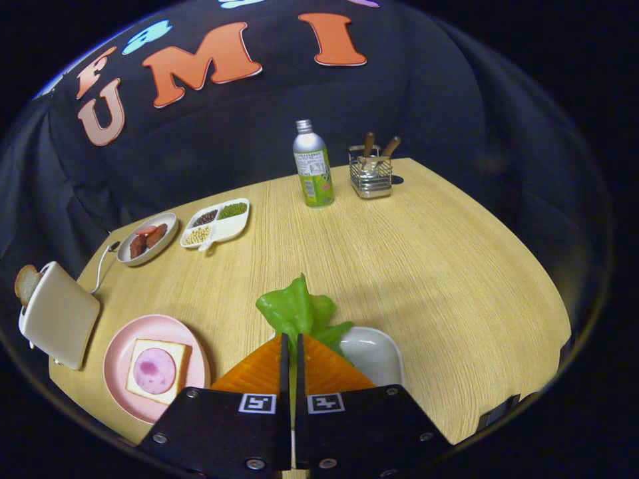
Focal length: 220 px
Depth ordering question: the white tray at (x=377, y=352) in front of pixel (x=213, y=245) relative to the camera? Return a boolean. true
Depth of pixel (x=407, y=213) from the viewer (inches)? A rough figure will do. Its depth is about 14 in.
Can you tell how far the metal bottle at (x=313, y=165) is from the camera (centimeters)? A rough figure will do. Maybe 35 cm.
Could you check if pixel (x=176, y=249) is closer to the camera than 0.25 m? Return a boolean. false
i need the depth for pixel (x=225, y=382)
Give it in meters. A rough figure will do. About 0.07 m.
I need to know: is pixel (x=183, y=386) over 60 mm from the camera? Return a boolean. true
